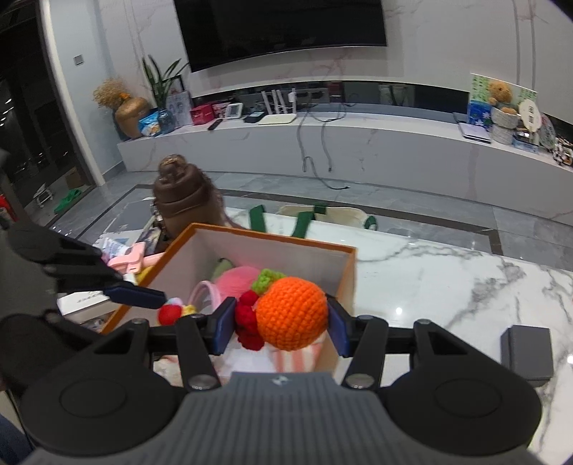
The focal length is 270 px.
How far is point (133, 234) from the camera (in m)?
0.554
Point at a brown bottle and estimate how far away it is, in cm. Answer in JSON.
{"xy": [188, 197], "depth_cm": 42.1}
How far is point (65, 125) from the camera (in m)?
1.728
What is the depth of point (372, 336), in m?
0.084
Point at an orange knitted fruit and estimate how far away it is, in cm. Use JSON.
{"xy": [293, 310], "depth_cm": 11.9}
